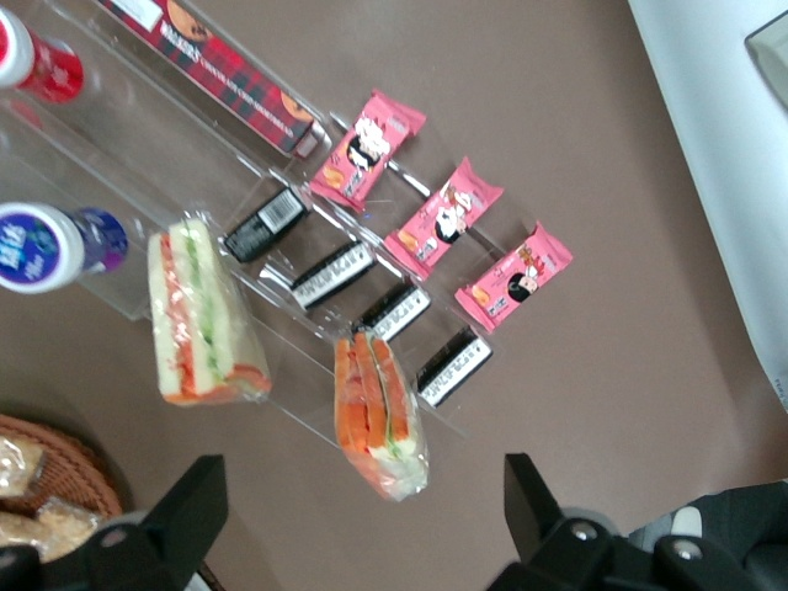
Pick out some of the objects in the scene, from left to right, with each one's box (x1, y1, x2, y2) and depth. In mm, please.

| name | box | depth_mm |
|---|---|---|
| brown wicker basket | [0, 414, 122, 518] | 495 |
| red bottle | [0, 7, 84, 102] | 366 |
| clear plastic tray | [4, 0, 467, 443] | 483 |
| wrapped bread | [37, 497, 101, 561] | 512 |
| red plaid cookie box | [97, 0, 319, 156] | 382 |
| wrapped sandwich | [148, 219, 272, 405] | 298 |
| pink snack packet | [309, 90, 426, 212] | 456 |
| wrapped sandwich | [335, 332, 428, 501] | 311 |
| pink snack packet | [384, 158, 504, 279] | 470 |
| pink snack packet | [456, 222, 573, 332] | 485 |

